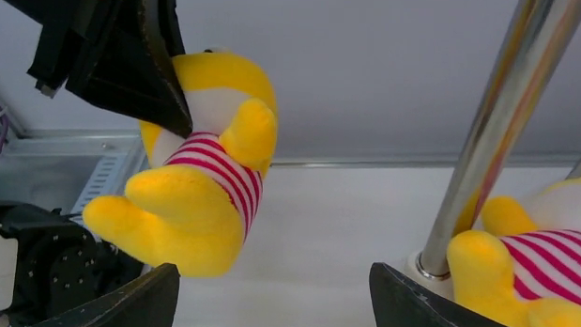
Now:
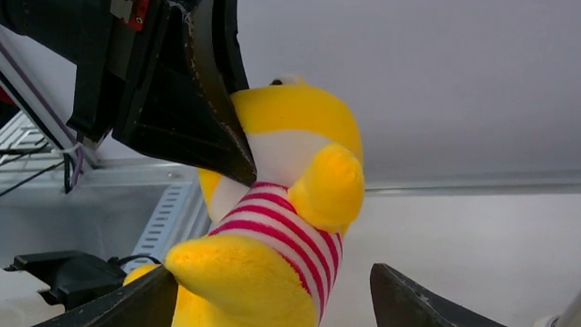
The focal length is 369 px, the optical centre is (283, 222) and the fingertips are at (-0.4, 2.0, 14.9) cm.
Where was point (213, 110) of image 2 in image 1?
[158, 68]
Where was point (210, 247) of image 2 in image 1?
[162, 173]
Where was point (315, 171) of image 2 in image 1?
[240, 118]
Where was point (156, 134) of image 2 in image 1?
[105, 88]
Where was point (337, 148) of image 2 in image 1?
[257, 100]
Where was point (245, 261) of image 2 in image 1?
[189, 181]
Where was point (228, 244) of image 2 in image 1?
[175, 170]
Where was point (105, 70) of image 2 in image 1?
[69, 27]
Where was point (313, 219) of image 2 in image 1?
[239, 157]
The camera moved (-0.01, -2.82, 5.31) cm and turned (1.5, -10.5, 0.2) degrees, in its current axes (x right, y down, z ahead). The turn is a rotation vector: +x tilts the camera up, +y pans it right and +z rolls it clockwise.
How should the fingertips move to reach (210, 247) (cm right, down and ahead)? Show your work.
Same point in image 1: (162, 173)
Lens distortion: small
With the camera's turn undone = (162, 173) rotated by (-1.5, 10.5, -0.2) degrees = (234, 185)
Shift in y = 185 - 247 = -62 px
Pixels from centre = 185 - 222 = -37 px
Depth = (focal length · move down - pixels from centre · move ahead) / shift = (369 · (-2.82) - (-37) · 5.31) / (-62) = (-1040.58 - (-196.47)) / (-62) = -844.11 / (-62) = 13.6 cm
Right of the camera = (x - centre x) · depth / focal length = (210 - 283) · 13.6 / 369 = -2.7 cm
Down from the camera = (y - centre y) · depth / focal length = (247 - 222) · 13.6 / 369 = 0.9 cm
From the fingertips = (right, down, depth) - fingertips = (-2.7, 0.9, 13.6) - (-0.4, 2.0, 14.9) = (-2.3, -1.1, -1.3) cm
Would the fingertips close on that exact spot? maybe
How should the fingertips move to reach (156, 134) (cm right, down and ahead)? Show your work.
Same point in image 1: (105, 88)
Lens distortion: small
With the camera's turn undone = (105, 88) rotated by (-1.5, 10.5, -0.2) degrees = (183, 108)
Shift in x = 183 - 156 = 27 px
Pixels from centre = 183 - 283 = -100 px
Depth = (focal length · move right - pixels from centre · move ahead) / shift = (369 · (-0.01) - (-100) · 5.31) / 27 = (-3.69 - (-531)) / 27 = 527.31 / 27 = 19.5 cm
Right of the camera = (x - centre x) · depth / focal length = (156 - 283) · 19.5 / 369 = -6.7 cm
Down from the camera = (y - centre y) · depth / focal length = (134 - 222) · 19.5 / 369 = -4.7 cm
From the fingertips = (right, down, depth) - fingertips = (-6.7, -4.7, 19.5) - (-0.4, 2.0, 14.9) = (-6.3, -6.7, 4.6) cm
Would the fingertips close on that exact spot? no
